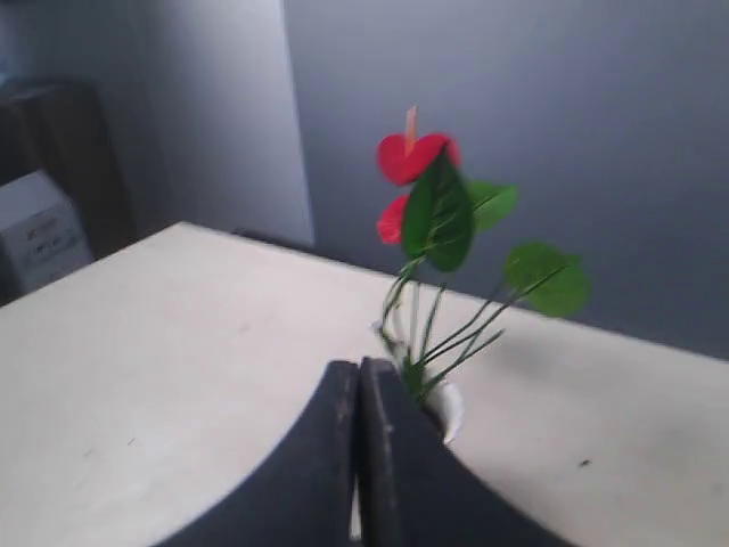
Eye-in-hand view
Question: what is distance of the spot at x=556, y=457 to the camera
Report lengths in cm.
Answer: Estimated at 51.2 centimetres.

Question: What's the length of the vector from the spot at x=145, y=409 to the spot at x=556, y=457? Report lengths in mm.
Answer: ~437 millimetres

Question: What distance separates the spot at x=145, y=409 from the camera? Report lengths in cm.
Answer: Somewhere near 63.4 centimetres.

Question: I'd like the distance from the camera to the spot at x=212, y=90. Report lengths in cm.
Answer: It's 140.0 centimetres away.

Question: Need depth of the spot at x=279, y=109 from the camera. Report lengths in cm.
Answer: I'd say 129.7 centimetres.

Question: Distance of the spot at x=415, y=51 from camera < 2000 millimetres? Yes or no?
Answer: yes

